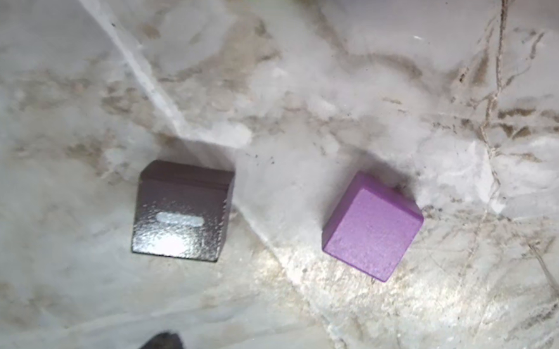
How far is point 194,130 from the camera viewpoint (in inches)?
6.89

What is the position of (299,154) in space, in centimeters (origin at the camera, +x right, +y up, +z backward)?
(0.9, 0.8, -17.4)

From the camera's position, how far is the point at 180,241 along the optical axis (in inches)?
6.83

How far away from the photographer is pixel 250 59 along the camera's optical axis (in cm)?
16.4

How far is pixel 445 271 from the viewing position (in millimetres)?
187

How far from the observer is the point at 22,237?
19.5 cm

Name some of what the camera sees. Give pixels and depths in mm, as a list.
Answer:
- plain purple cube (370, 227): 166 mm

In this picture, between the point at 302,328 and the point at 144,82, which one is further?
the point at 302,328

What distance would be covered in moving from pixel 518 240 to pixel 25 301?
0.656 feet

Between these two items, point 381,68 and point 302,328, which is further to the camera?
point 302,328

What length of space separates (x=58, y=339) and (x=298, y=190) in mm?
108

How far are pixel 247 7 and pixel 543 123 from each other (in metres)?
0.128

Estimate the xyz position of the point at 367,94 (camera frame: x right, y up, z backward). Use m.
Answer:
(0.034, 0.029, -0.164)

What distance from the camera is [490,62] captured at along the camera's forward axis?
0.154 m

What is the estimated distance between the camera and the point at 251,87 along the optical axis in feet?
0.549

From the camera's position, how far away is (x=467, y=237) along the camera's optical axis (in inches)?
7.11

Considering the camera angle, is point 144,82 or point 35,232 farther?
point 35,232

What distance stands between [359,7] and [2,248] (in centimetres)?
15.6
